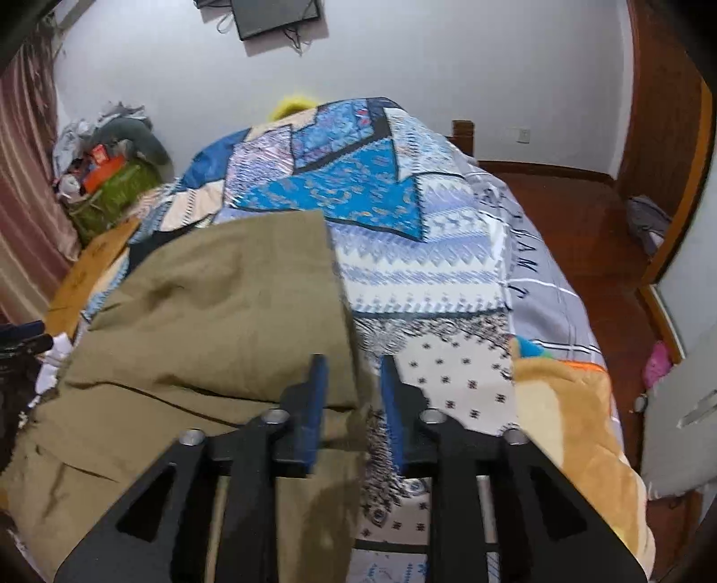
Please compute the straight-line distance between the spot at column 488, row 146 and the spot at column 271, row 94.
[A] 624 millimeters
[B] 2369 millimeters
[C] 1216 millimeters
C
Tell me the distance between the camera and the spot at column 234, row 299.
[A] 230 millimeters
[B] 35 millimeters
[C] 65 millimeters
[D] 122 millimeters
A
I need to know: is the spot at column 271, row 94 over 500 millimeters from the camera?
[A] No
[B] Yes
B
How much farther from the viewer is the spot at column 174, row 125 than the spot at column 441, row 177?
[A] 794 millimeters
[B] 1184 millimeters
A
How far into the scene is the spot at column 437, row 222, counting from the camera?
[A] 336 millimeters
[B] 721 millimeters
A
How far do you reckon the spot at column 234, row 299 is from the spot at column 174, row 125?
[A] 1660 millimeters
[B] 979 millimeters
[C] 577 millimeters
A
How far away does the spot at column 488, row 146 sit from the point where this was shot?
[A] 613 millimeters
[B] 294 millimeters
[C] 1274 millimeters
C
